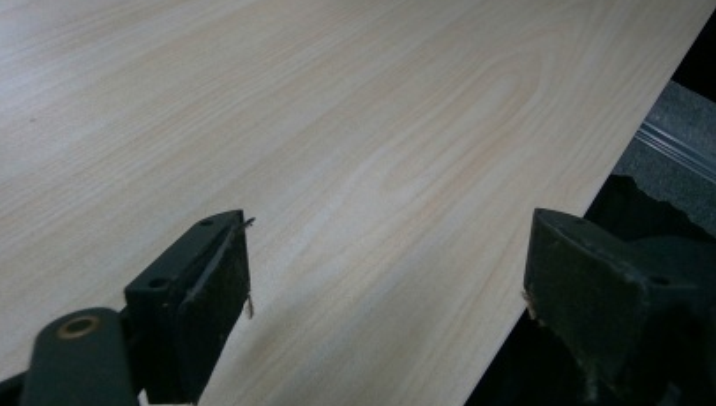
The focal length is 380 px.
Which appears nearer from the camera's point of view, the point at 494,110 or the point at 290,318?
the point at 290,318

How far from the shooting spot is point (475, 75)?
194 millimetres

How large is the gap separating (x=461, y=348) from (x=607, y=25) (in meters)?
0.226

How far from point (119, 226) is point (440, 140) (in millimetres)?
129

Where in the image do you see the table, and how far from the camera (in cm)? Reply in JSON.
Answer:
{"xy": [337, 124], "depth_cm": 16.6}

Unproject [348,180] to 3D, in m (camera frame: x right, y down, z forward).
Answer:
(-0.004, -0.009, 0.152)

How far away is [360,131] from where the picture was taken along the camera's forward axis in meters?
0.166

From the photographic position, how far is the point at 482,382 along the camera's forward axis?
120 millimetres

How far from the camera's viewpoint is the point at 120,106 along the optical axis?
15.7 centimetres

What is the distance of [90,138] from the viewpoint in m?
0.147

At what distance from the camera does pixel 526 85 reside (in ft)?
0.642

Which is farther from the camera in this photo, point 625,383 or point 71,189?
point 71,189

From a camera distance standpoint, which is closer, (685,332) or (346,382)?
(685,332)

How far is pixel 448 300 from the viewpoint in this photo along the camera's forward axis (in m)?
0.132

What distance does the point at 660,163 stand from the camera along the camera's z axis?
102.2 centimetres

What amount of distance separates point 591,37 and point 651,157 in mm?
1036

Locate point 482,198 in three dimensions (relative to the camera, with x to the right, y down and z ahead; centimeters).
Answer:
(5.1, -0.2, 15.6)

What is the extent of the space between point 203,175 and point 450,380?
0.113m
